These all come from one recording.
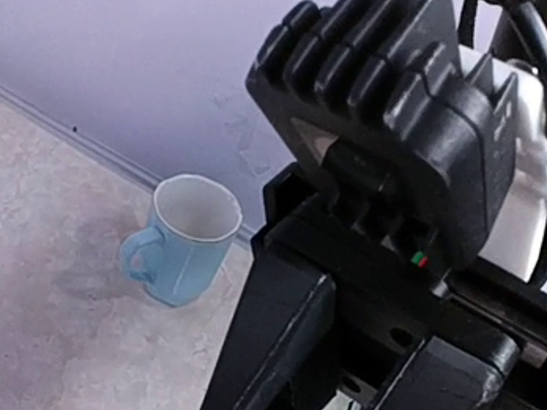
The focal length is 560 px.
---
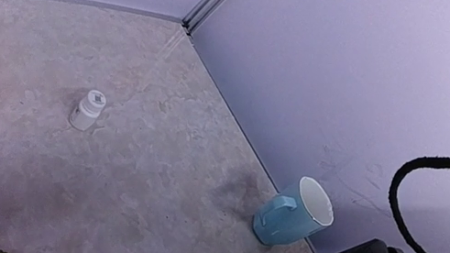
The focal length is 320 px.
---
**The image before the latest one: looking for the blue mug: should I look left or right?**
left

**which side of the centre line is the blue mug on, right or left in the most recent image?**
right

